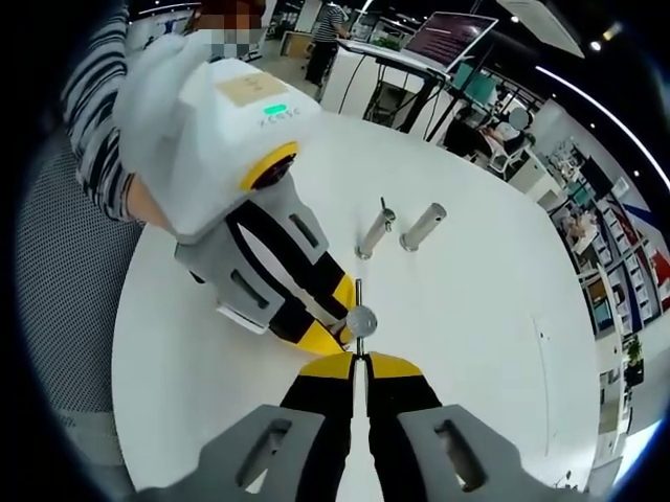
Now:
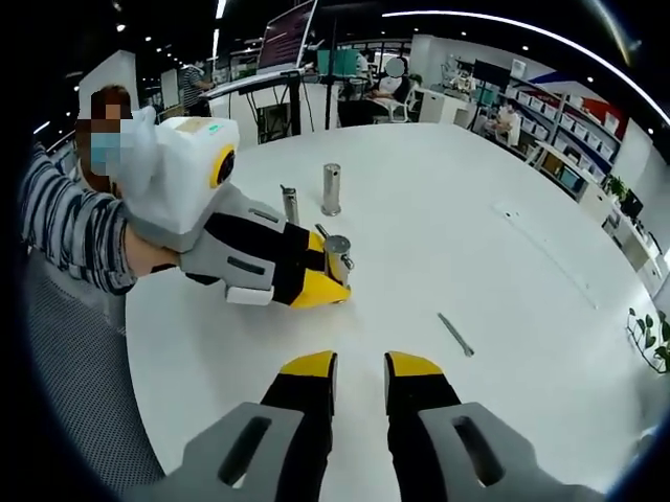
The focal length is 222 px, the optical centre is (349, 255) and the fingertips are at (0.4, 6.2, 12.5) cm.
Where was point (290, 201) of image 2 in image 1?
[386, 226]
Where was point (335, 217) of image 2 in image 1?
[408, 253]
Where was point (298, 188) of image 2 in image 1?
[395, 213]
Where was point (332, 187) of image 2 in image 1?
[425, 226]
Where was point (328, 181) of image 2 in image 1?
[426, 218]
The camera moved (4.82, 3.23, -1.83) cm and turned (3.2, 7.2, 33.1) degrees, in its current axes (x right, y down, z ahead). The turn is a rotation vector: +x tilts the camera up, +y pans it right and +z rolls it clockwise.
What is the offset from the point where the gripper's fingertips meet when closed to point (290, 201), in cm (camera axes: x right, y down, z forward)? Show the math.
Match in image 1: (386, 226)
Lens distortion: small
Without the rotation = (386, 226) rotated by (-3.2, -7.2, -33.1) degrees = (341, 231)
Parallax in x = 341 - 290 = 51 px
Pixels from centre = 341 - 349 = -8 px
Depth = (focal length · move right - pixels from centre · move ahead) / parallax = (222 · 4.82 - (-8) · (-1.83)) / 51 = (1070.04 - 14.64) / 51 = 1055.4 / 51 = 20.7 cm
Right of the camera ≈ -5.8 cm
Down from the camera ≈ -5.4 cm
From the fingertips = (right, down, depth) - fingertips = (-5.8, -5.4, 20.7) - (0.4, 6.2, 12.5) = (-6.2, -11.6, 8.2) cm
If I closed now, would that point be between the fingertips? no
